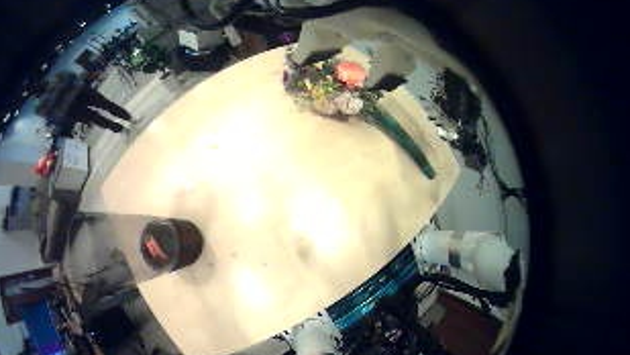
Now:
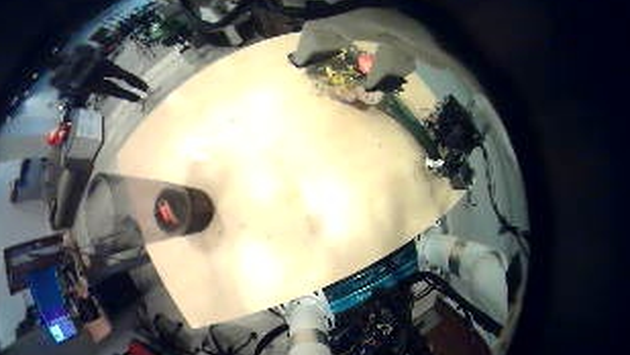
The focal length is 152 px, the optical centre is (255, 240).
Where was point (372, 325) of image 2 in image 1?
[379, 334]
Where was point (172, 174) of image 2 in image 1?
[157, 206]
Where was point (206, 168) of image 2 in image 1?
[192, 198]
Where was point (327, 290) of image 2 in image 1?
[330, 310]
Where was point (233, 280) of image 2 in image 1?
[230, 312]
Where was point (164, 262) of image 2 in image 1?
[156, 298]
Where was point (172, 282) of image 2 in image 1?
[166, 318]
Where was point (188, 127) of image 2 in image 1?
[171, 157]
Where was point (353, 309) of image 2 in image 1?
[358, 322]
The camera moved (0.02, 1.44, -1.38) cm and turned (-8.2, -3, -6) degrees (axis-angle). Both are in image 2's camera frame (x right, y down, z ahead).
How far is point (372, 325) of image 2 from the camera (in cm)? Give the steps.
Match in image 1: (379, 334)
Lens distortion: too large to triangulate
Depth ≈ 40.1 cm
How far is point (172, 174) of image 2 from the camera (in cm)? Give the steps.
Match in image 1: (157, 206)
Lens distortion: too large to triangulate
Depth ≈ 38.7 cm
